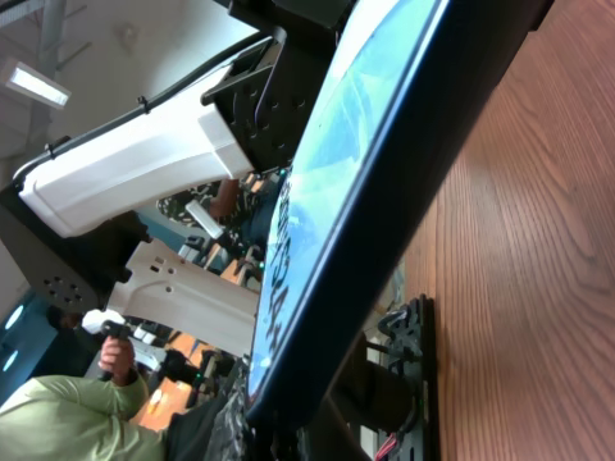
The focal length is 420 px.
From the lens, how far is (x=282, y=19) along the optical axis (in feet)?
0.683

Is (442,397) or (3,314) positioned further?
(3,314)

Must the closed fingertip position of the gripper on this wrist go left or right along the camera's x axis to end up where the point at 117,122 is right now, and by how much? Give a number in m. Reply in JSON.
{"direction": "left", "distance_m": 0.128}

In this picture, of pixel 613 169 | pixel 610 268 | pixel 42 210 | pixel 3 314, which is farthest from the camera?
pixel 3 314

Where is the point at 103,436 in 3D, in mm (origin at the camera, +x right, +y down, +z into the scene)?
(-602, 605, 1188)

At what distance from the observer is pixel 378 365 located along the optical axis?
0.466m

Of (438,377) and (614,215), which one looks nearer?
(614,215)

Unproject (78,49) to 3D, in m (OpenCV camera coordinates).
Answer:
(-2.401, -1.904, 4.212)

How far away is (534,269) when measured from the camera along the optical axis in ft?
1.501

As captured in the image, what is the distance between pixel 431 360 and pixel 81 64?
16.263 ft

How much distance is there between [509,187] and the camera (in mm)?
568

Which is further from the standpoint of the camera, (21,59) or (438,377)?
(21,59)

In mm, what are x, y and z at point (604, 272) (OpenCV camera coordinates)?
(270, 38, 389)

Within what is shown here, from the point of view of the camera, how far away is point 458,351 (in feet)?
1.618

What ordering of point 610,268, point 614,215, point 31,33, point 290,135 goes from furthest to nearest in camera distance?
point 31,33, point 614,215, point 610,268, point 290,135

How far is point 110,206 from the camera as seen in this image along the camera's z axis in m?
0.304

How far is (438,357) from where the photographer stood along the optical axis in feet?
1.688

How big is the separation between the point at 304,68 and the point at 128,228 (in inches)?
9.44

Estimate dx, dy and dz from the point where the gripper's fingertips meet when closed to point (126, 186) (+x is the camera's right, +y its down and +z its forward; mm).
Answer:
(-125, -66, 197)

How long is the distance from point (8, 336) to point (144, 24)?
3.617 m

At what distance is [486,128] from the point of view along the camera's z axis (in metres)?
0.697

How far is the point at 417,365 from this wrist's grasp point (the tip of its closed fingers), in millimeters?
450

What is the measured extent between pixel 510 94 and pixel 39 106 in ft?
16.884

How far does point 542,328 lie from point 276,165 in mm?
324

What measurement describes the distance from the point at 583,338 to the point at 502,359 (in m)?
0.082

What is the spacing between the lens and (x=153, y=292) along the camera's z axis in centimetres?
36.5

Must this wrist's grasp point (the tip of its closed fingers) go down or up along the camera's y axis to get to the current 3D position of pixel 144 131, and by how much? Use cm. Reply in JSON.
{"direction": "up", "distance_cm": 10.0}
